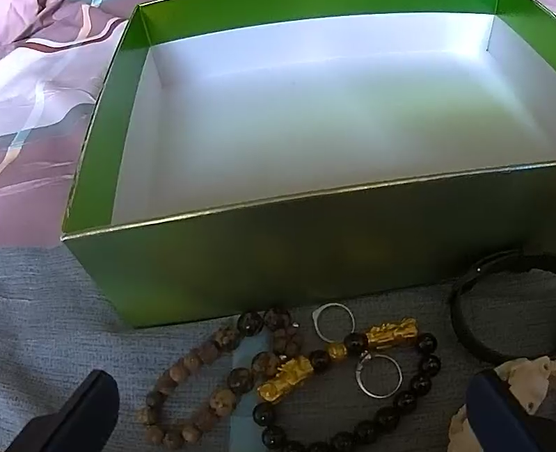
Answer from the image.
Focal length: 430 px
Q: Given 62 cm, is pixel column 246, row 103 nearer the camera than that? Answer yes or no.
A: Yes.
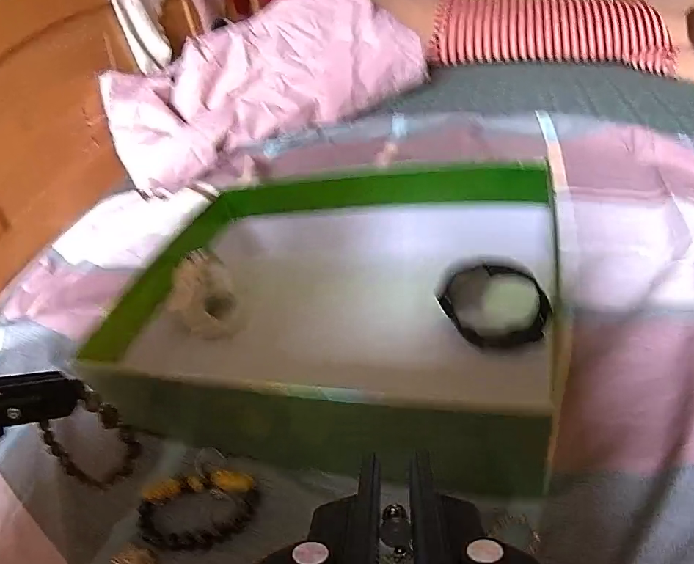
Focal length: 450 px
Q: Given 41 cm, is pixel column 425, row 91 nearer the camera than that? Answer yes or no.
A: No.
